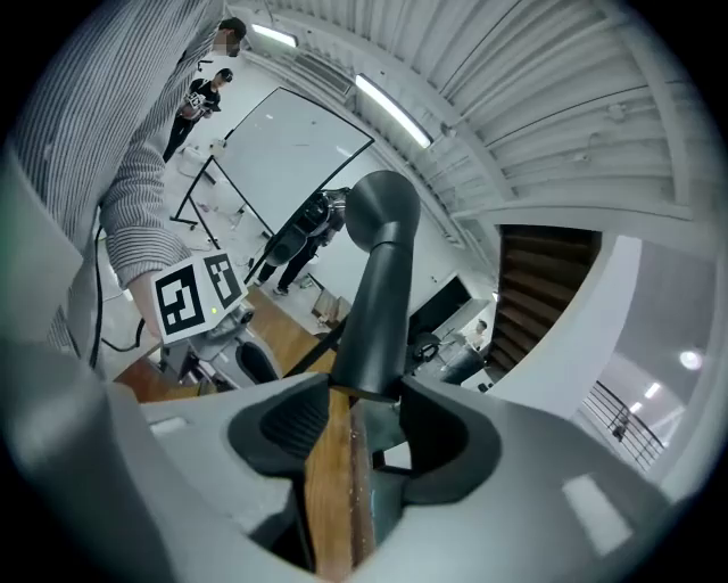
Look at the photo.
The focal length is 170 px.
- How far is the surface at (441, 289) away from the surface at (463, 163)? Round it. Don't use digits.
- Two hundred fifty-two centimetres.
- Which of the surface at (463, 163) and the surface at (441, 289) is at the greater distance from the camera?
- The surface at (441, 289).
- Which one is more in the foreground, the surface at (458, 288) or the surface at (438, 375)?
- The surface at (438, 375).
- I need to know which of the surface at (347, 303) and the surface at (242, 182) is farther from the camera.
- The surface at (347, 303).
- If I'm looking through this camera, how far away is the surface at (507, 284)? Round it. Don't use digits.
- Two hundred eleven centimetres.
